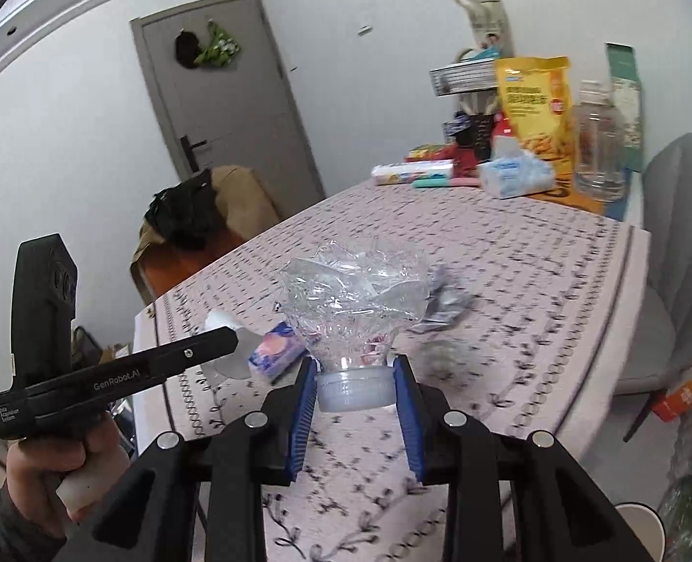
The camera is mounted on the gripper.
Going by depth from the camera, is the spot at pixel (x=216, y=408) the nearer one relative to the spot at pixel (x=205, y=150)?
Answer:
Yes.
quick check: the spot at pixel (x=331, y=190) or the spot at pixel (x=229, y=287) closer to cam?
Answer:
It's the spot at pixel (x=229, y=287).
So how far away from us is the spot at pixel (x=277, y=50) in this picture?
Answer:
The spot at pixel (x=277, y=50) sits about 154.8 cm away.
Determine the additional camera distance of the spot at pixel (x=142, y=246) over the spot at pixel (x=269, y=242).
Answer:
Depth difference is 18.2 cm.
Can you measure the spot at pixel (x=331, y=190) to the spot at pixel (x=205, y=150)?
Answer:
About 91.3 cm apart.
